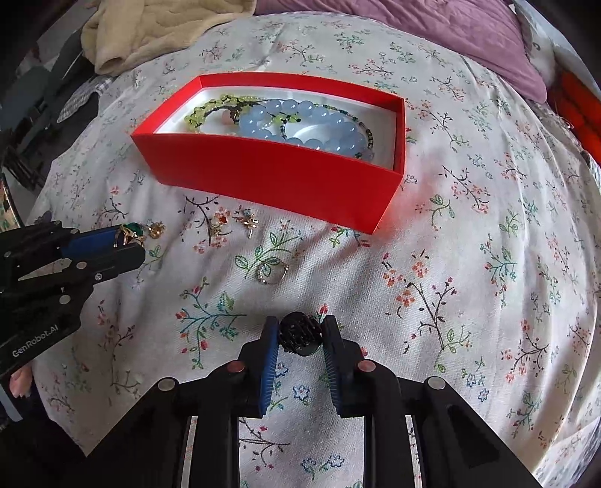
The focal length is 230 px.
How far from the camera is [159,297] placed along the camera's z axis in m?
0.133

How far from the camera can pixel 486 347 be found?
11.4 centimetres

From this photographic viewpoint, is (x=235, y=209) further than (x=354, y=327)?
Yes

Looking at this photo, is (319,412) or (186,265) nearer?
(319,412)

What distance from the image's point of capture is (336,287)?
0.135 m

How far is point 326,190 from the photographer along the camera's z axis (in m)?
0.122

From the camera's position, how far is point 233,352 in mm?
125

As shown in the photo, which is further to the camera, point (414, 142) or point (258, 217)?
point (414, 142)

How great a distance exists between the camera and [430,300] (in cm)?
12.8

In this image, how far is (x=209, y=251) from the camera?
0.146 metres

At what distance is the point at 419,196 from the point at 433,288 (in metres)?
0.070

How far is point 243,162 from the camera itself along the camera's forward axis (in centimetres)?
11.9

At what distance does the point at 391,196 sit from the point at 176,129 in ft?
0.539

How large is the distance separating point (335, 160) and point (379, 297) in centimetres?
8.0

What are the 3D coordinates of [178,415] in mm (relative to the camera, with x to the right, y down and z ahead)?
(-40, 50, 56)

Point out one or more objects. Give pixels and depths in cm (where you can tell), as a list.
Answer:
- silver ring (272, 271)
- blue bead bracelet (301, 124)
- red box (271, 183): 13.0 cm
- bedspread (488, 262): 13.4 cm

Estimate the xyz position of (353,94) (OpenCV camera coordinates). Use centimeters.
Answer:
(3.9, -12.7, 13.7)

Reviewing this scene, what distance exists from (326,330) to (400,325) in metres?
0.049
